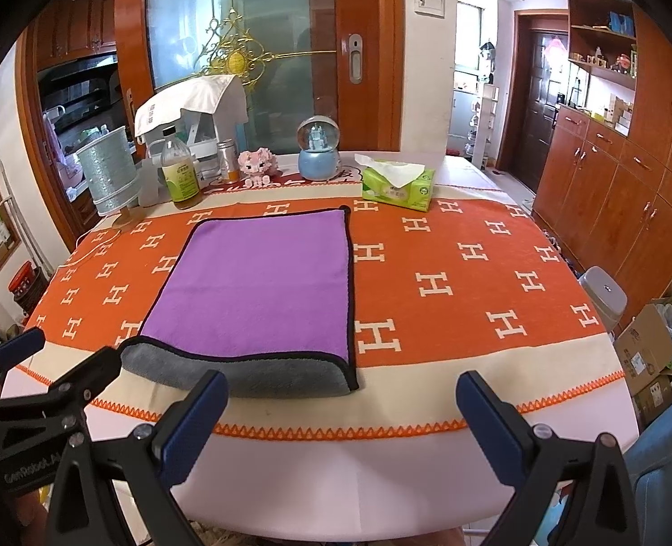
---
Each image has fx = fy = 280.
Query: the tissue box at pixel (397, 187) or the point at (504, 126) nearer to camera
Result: the tissue box at pixel (397, 187)
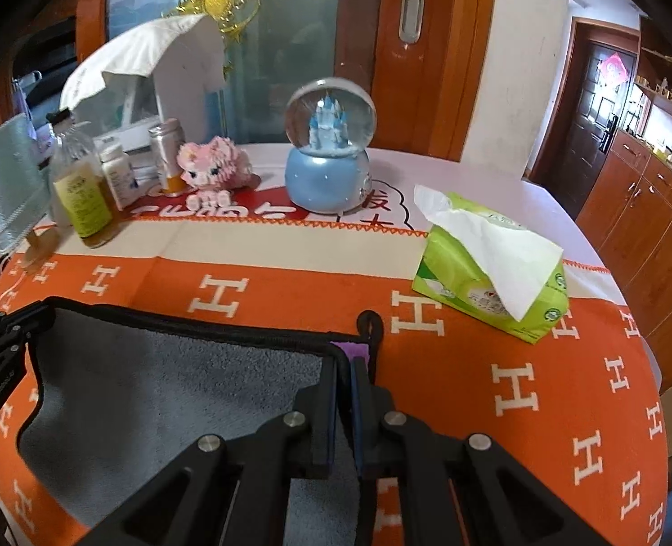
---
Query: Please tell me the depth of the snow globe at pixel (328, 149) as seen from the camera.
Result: 0.28m
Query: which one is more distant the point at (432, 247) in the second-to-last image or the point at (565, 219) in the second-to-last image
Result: the point at (565, 219) in the second-to-last image
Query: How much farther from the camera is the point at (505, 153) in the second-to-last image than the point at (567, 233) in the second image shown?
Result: 2.29m
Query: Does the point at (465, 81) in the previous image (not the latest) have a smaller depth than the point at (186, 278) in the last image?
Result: no
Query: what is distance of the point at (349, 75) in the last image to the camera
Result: 0.43m
